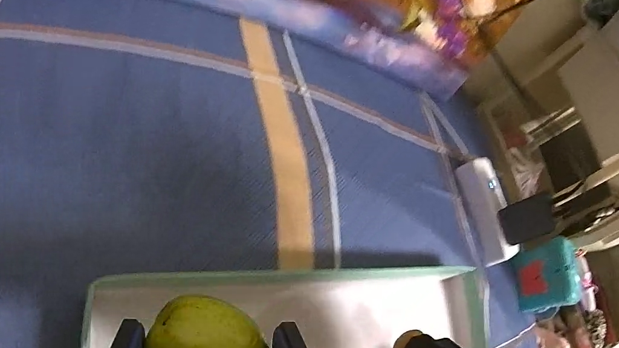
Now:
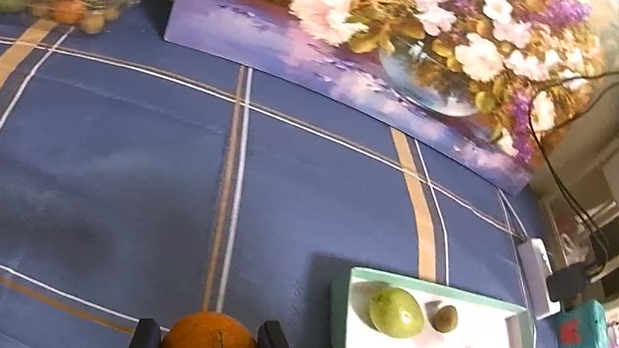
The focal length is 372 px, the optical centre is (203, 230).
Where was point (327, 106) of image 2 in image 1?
[124, 4]
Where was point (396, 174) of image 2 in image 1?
[239, 84]
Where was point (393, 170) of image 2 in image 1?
[234, 78]
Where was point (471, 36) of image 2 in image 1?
out of view
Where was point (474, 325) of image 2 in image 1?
[389, 306]
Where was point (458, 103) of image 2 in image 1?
out of view
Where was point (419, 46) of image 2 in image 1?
out of view
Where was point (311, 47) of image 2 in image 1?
out of view
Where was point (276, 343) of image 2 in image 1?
on the gripper
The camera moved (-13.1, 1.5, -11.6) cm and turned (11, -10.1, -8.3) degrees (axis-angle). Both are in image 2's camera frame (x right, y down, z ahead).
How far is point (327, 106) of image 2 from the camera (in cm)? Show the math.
Match in image 1: (124, 4)
Lens distortion: too large to triangulate
Depth ≈ 38.7 cm
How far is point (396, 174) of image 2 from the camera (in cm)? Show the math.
Match in image 1: (239, 84)
Lens distortion: too large to triangulate
Depth ≈ 36.4 cm
